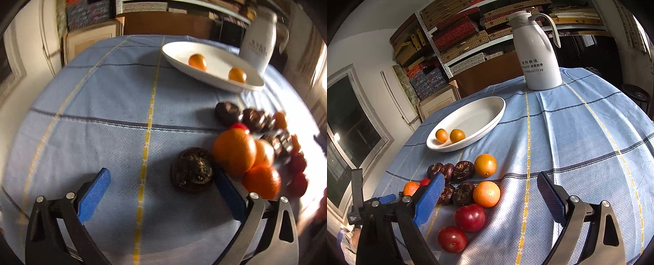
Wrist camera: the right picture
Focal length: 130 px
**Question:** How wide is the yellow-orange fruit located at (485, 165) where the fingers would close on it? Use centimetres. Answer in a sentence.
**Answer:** To grasp the yellow-orange fruit located at (485, 165), the gripper must open about 3.6 centimetres.

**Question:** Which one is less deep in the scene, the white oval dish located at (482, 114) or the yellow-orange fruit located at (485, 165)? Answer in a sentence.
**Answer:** From the camera's viewpoint, the closer of the white oval dish located at (482, 114) and the yellow-orange fruit located at (485, 165) is the yellow-orange fruit.

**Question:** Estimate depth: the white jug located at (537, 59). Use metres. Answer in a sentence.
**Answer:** The depth of the white jug located at (537, 59) is 0.320 metres.

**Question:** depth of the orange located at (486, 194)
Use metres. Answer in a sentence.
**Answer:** The z-distance from the camera to the orange located at (486, 194) is 0.148 metres.

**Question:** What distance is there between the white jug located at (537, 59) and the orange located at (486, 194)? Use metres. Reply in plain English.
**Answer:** Straight-line distance, the white jug located at (537, 59) to the orange located at (486, 194): 0.395 metres.

